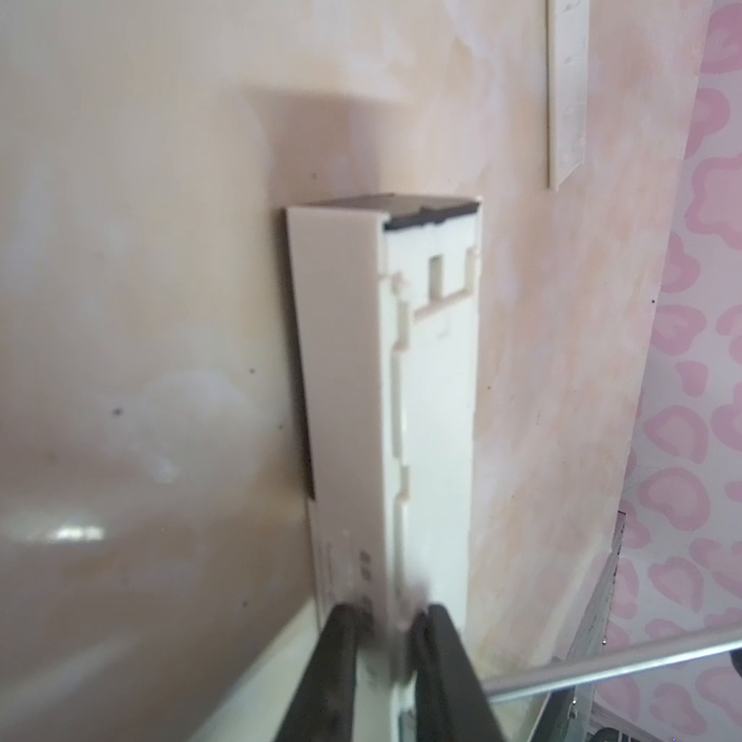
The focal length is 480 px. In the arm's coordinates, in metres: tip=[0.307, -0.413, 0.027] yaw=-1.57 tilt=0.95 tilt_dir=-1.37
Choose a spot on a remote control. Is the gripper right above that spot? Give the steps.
Remote control: pixel (386, 388)
Spot straight below the gripper: (380, 635)
Error right in the picture ≈ -0.006 m
Error up in the picture ≈ 0.051 m
Picture right, in the arm's axes = (cos(yaw), sin(yaw)) = (cos(-1.57), sin(-1.57)) = (0.001, -1.000)
Picture up, in the arm's axes = (-sin(yaw), cos(yaw)) = (1.000, 0.001)
Move = error right * picture right + error up * picture up = -0.006 * (0.001, -1.000) + 0.051 * (1.000, 0.001) = (0.051, 0.006) m
Target = tip + move = (0.307, -0.413) + (0.051, 0.006) = (0.358, -0.407) m
Length of the move = sqrt(0.051^2 + 0.006^2) = 0.051 m
Lined up (within 0.02 m)? 0.051 >= 0.02, so no
